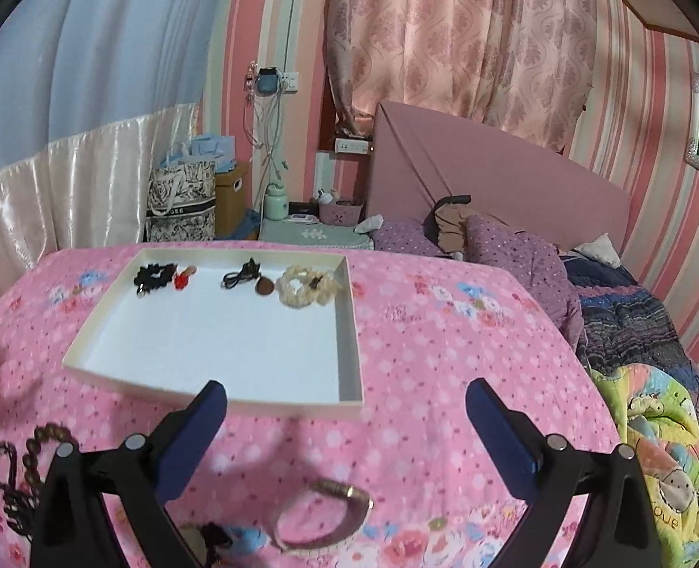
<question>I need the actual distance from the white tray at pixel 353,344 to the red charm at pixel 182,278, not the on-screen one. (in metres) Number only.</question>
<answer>0.258</answer>
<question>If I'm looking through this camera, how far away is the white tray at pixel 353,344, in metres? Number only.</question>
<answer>0.297</answer>
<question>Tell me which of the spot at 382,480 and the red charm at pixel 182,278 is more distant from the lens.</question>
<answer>red charm at pixel 182,278</answer>
